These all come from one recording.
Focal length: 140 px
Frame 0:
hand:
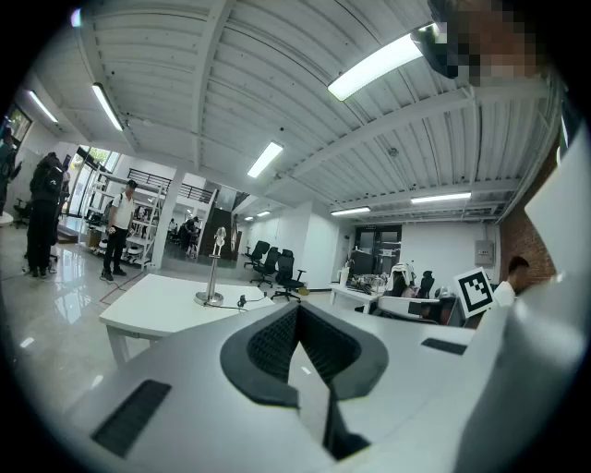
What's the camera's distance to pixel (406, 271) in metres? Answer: 1.36 meters.
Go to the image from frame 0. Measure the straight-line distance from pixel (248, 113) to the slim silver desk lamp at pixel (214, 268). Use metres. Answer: 2.16 meters.
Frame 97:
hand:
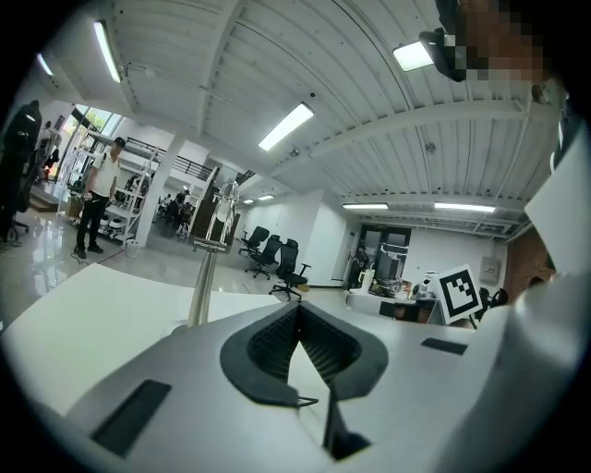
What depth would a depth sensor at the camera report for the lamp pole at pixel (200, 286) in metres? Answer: 0.22 meters.
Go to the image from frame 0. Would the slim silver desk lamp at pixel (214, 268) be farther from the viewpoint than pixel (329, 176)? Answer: No.
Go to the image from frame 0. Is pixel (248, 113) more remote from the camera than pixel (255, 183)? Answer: No.
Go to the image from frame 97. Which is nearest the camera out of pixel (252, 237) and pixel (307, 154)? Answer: Pixel (307, 154).
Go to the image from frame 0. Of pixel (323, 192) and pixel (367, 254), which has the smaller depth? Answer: Pixel (367, 254).
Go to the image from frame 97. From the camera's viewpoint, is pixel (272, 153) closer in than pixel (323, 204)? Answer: Yes.
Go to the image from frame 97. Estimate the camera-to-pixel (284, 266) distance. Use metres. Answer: 2.69 meters.
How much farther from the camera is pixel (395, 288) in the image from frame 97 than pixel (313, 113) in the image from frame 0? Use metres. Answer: 0.34 meters.
